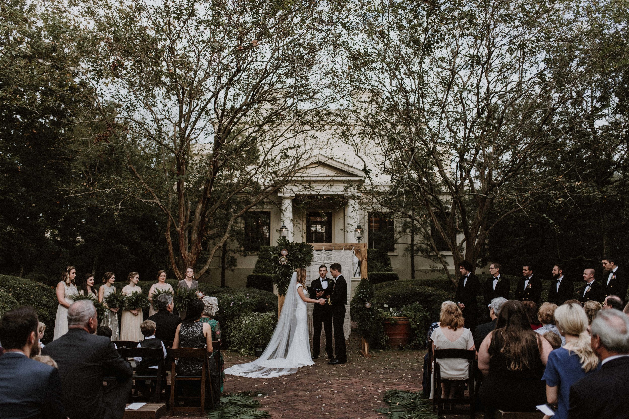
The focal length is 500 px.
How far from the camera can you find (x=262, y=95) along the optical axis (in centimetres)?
1356

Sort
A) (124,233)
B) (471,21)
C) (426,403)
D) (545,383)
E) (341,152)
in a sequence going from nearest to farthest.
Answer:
(545,383), (426,403), (471,21), (124,233), (341,152)

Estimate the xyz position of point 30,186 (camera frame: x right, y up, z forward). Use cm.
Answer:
(-980, 79, 1720)

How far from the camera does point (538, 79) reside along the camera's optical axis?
11.5 metres

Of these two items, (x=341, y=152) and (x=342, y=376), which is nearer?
(x=342, y=376)

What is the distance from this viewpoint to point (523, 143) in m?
11.9

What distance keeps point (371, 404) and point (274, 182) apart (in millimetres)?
10033

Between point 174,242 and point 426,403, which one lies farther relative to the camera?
point 174,242

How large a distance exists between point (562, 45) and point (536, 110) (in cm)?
169

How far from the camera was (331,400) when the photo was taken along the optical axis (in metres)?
7.21

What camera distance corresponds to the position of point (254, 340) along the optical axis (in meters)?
11.2

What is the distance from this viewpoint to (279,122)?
1501cm

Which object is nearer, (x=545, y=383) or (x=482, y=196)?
(x=545, y=383)

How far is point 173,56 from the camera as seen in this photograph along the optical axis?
1274 cm

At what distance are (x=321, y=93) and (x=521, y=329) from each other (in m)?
10.6

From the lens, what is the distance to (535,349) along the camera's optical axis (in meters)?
4.83

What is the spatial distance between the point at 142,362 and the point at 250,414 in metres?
1.55

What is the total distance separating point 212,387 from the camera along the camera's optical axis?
6.66m

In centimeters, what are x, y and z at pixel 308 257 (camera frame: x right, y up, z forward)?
(-14, -111, 1151)

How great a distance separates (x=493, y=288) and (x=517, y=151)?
325cm

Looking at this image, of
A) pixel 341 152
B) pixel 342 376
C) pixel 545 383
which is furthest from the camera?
pixel 341 152

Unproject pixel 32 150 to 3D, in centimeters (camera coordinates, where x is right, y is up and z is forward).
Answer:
(-955, 199, 1692)

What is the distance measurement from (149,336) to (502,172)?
8.59m
